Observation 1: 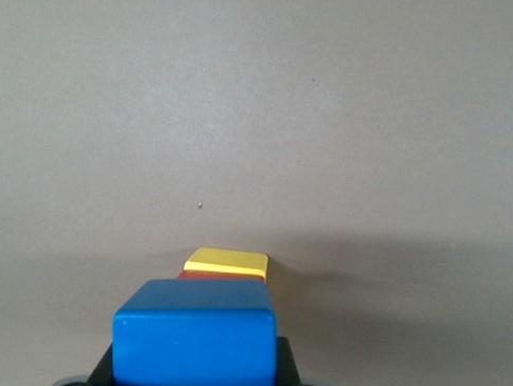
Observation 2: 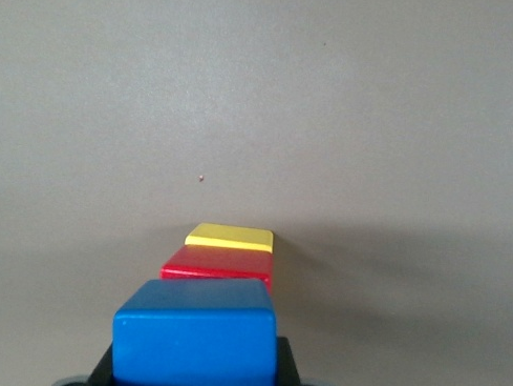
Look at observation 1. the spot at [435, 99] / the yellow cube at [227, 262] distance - 172 mm.
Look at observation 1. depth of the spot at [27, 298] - 296 mm.
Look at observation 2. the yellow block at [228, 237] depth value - 234 mm.
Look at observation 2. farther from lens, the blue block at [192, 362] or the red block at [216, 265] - The red block.
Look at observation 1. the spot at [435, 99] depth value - 275 mm.
